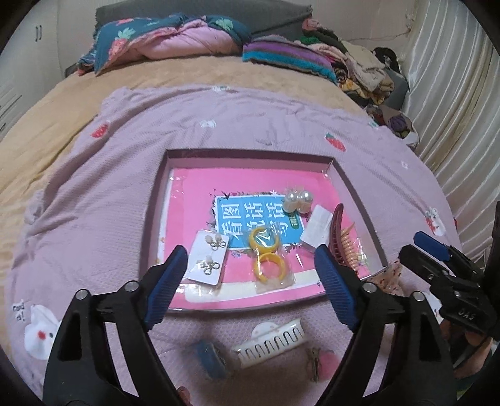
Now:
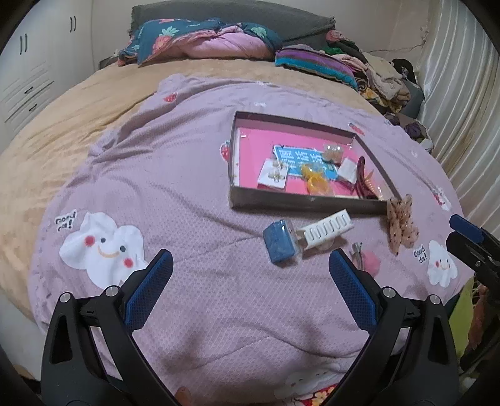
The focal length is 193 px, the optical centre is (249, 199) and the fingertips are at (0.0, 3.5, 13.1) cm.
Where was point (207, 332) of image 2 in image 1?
out of view
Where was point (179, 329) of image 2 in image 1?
out of view
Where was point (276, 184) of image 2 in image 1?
[207, 278]
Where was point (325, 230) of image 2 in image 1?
[267, 349]
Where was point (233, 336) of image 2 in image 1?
out of view
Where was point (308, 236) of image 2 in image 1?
[243, 358]
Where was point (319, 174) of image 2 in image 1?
[273, 248]
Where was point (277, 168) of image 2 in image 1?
[211, 248]
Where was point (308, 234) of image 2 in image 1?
[243, 356]
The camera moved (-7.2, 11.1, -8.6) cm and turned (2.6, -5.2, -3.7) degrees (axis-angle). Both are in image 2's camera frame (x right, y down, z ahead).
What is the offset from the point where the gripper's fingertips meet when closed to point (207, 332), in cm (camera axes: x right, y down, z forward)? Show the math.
Same point in image 1: out of view, so can't triangulate
Estimated depth ~ 15.5 cm
Right of the camera ~ -4.2 cm
Down from the camera ~ 13.2 cm
Offset = (right, down, depth) - fingertips = (-4.2, 13.2, 15.5) - (0.0, 3.5, 13.1) = (-4.2, 9.7, 2.4) cm
Between the fingers? no
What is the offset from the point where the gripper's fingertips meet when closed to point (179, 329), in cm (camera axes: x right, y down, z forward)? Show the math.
Same point in image 1: out of view, so can't triangulate
Estimated depth ~ 15.2 cm
Right of the camera ~ -7.0 cm
Down from the camera ~ 13.1 cm
Offset = (right, down, depth) - fingertips = (-7.0, 13.1, 15.2) - (0.0, 3.5, 13.1) = (-7.0, 9.6, 2.1) cm
Between the fingers? no
